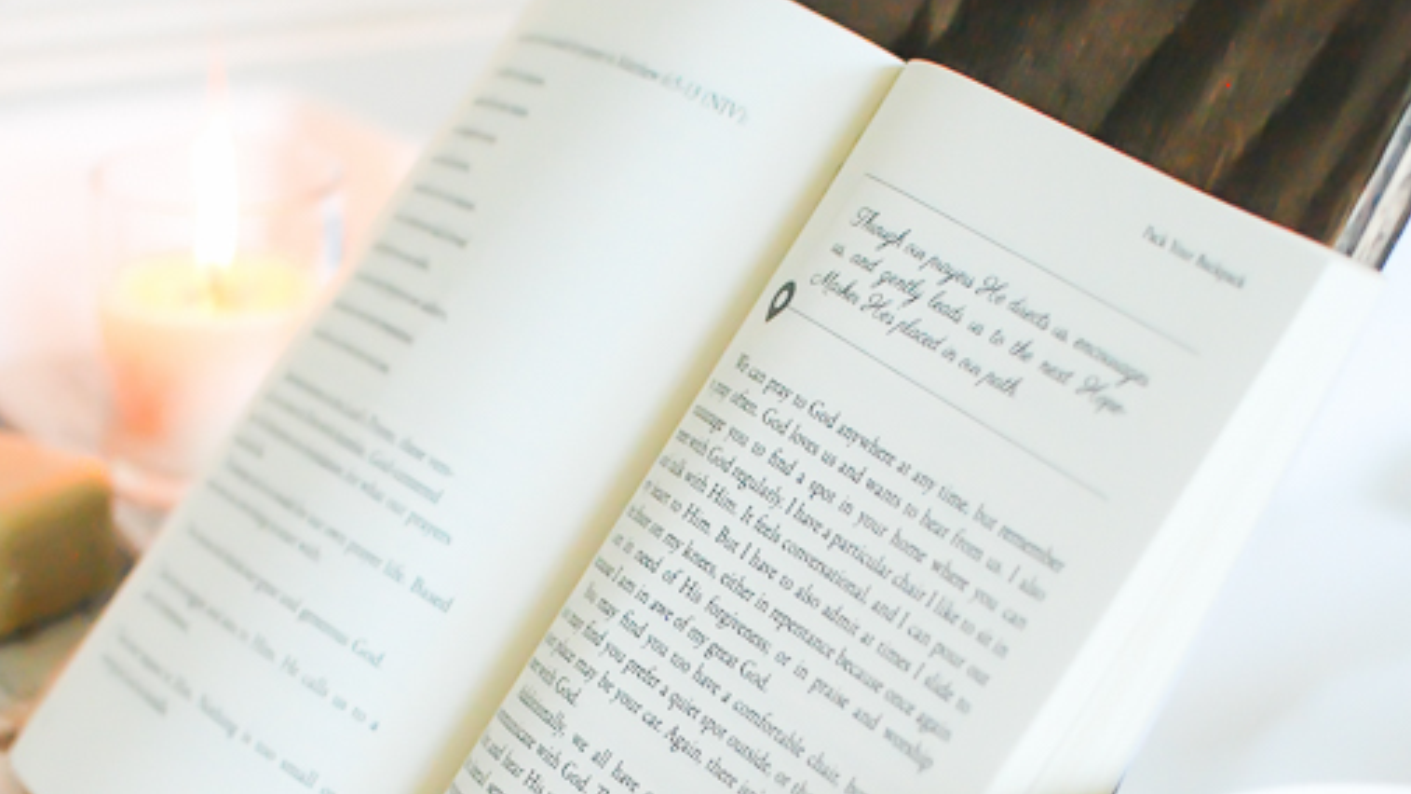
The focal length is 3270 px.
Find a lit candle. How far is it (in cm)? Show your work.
Position in the image: (205, 283)
Edges: (146, 468), (252, 143)
Span in pixels = √((252 − 146)² + (468 − 143)²) = 342 px
Physical span ≈ 9.2 cm
Distance from the camera = focal length × physical span ÷ span in pixels = 3270 × 9.2 ÷ 342 = 88.0 cm
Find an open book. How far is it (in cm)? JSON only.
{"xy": [685, 619], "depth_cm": 55.3}
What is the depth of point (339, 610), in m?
0.603
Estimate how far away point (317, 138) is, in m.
1.031
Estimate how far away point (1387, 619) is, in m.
1.035
